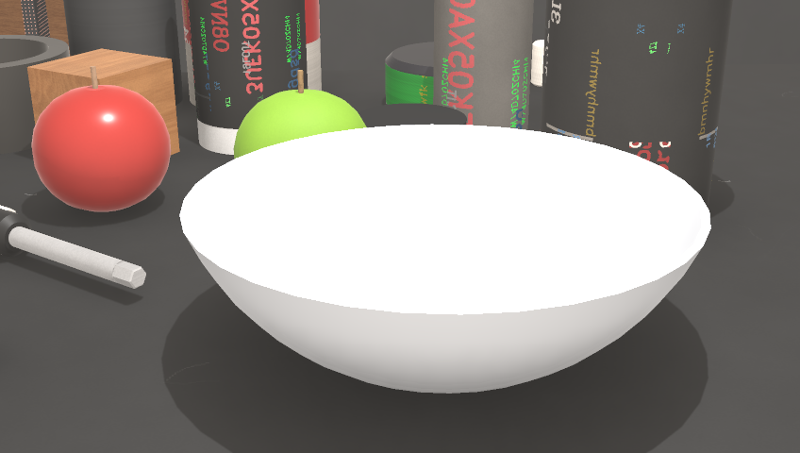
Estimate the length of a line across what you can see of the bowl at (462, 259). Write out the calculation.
True size ≈ 14.8 cm
Endpoints: (200, 259), (693, 259)
Size in pixels = 693 - 200 = 493 px
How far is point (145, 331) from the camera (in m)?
0.373
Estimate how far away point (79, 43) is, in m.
0.633
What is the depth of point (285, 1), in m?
0.545
